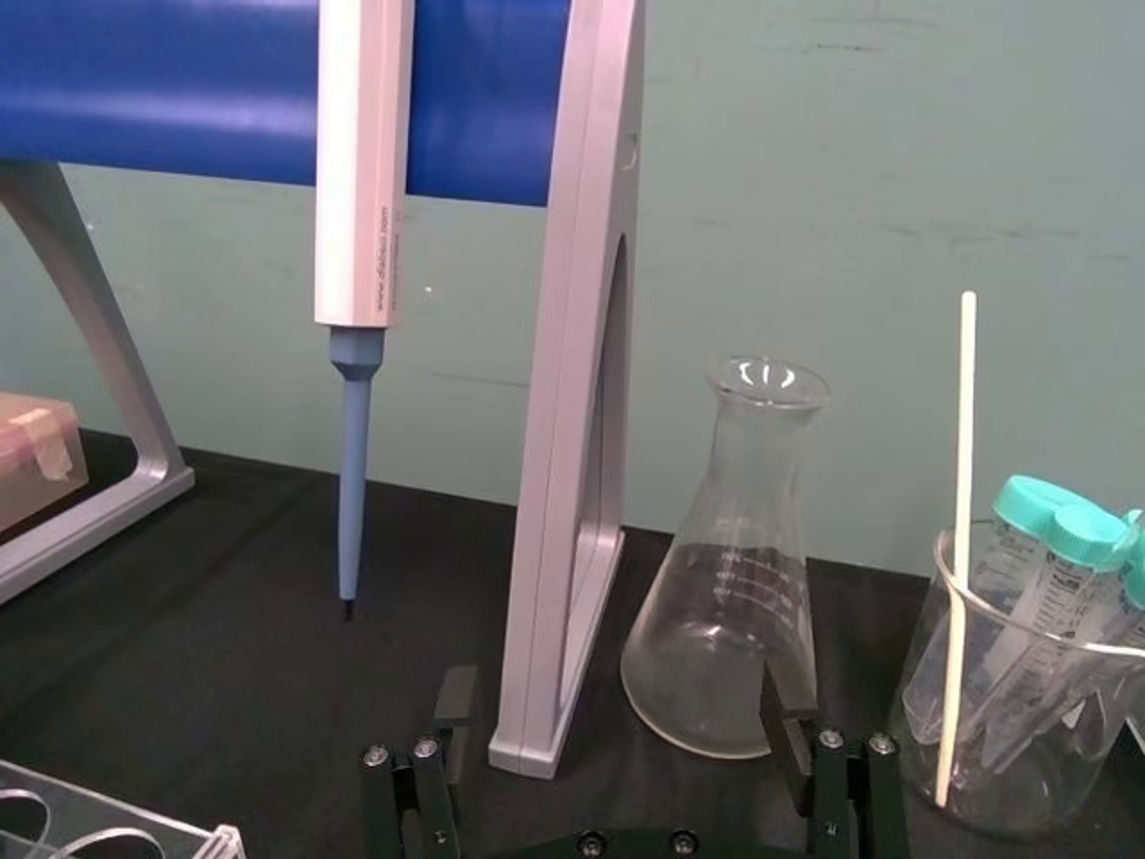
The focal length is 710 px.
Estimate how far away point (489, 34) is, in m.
0.228
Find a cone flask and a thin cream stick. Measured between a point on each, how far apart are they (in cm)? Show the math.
Cone flask: at (725, 573), depth ≈ 25.5 cm
Thin cream stick: at (961, 539), depth ≈ 26.3 cm
Offset across the image ≈ 9.1 cm
Depth offset = 26.3 - 25.5 = 0.8 cm
Total distance = √(offset across the image² + depth offset²) = √(9.1² + 0.8²) = 9.1 cm
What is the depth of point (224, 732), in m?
0.282
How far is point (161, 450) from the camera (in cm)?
42.6
